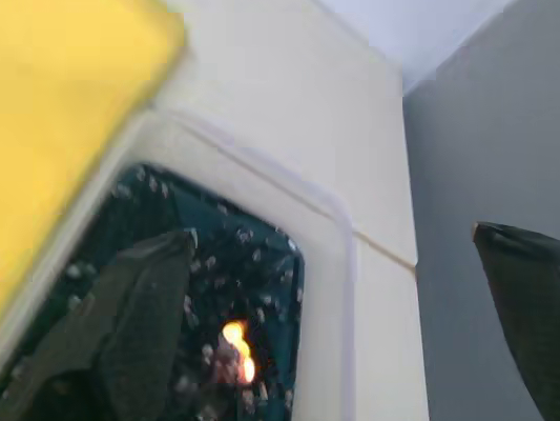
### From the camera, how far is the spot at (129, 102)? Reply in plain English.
Somewhere near 26.5 cm.

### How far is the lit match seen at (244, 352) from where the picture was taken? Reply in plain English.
Around 21.8 cm.

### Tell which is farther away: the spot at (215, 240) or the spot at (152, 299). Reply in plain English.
The spot at (215, 240) lies farther out.

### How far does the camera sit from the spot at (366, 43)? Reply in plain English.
It's roughly 64.3 cm from the lens.

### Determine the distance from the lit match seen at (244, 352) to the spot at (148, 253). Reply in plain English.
Around 15.1 cm, point to point.

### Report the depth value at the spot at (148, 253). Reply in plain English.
Close to 8.2 cm.

